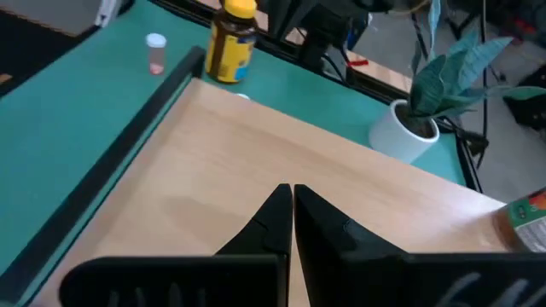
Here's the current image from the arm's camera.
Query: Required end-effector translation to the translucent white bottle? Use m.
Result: 0.178 m left / 0.064 m up / 0.336 m forward
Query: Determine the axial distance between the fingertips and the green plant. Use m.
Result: 0.316 m
